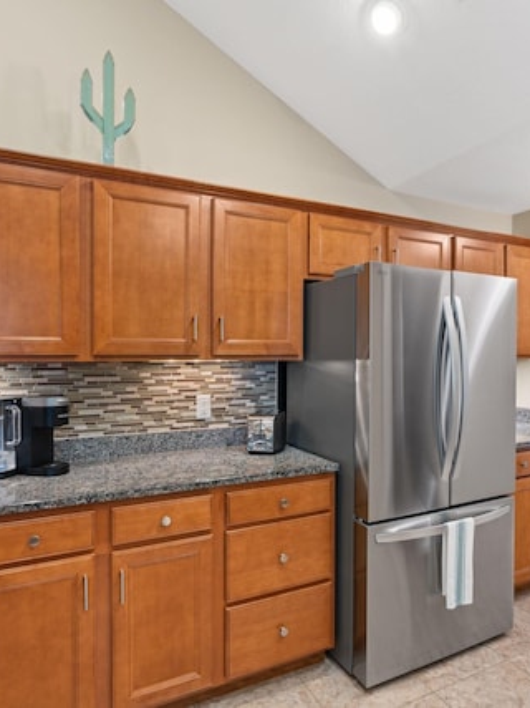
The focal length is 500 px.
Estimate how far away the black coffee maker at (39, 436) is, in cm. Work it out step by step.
Endpoints: (42, 396), (42, 475)
Physical size ≈ 32.4 cm
Apparent size = 475 - 396 = 79 px
Distance from the camera = focal length × physical size / apparent size = 500 × 32.4 / 79 = 205.1 cm
